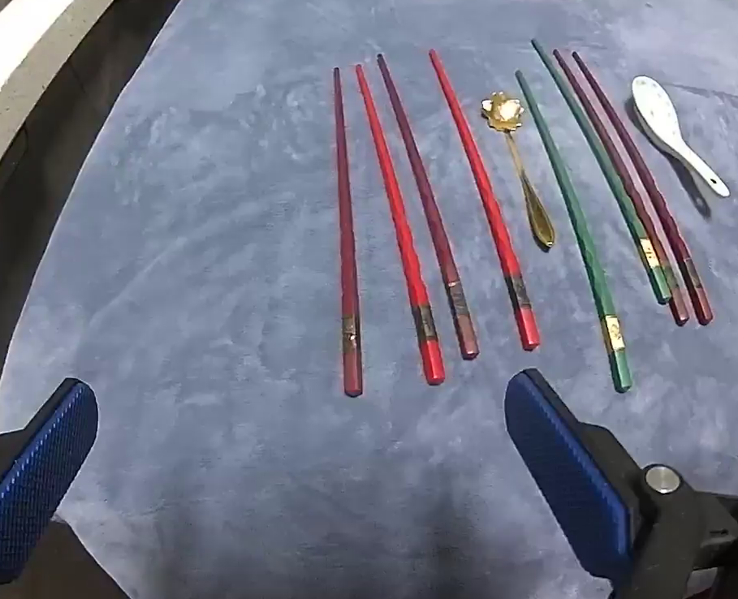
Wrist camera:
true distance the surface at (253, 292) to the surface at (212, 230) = 5.2 centimeters
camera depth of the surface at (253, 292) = 26.0 centimeters
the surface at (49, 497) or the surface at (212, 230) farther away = the surface at (212, 230)
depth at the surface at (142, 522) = 20.6 centimeters
